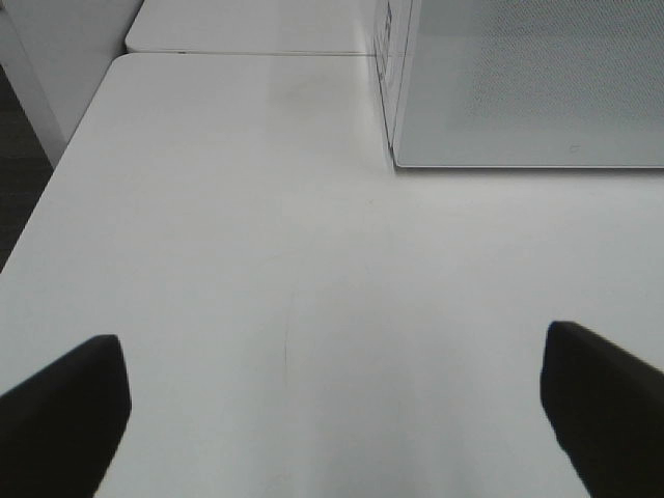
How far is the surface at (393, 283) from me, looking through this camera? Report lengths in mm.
450 millimeters.
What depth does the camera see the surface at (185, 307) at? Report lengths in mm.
430 millimeters.
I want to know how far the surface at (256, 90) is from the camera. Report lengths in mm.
647 millimeters.
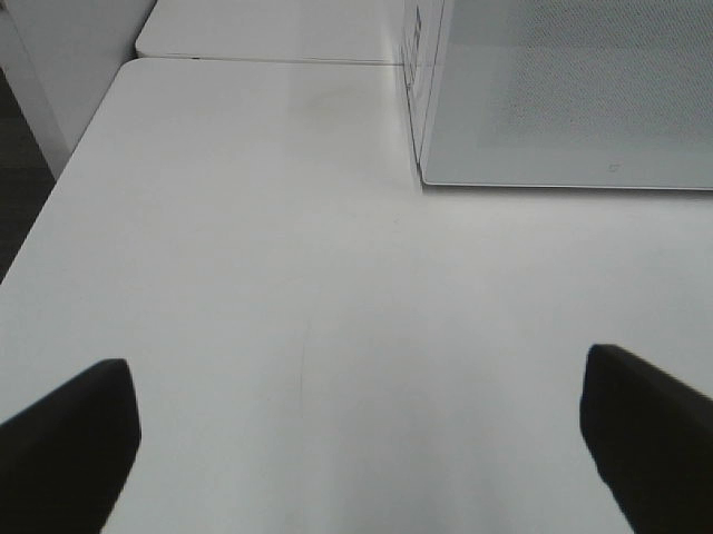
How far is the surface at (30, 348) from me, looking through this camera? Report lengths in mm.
414 millimeters.
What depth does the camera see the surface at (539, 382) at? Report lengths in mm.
409 millimeters.
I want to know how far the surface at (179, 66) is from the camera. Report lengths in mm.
692 millimeters.
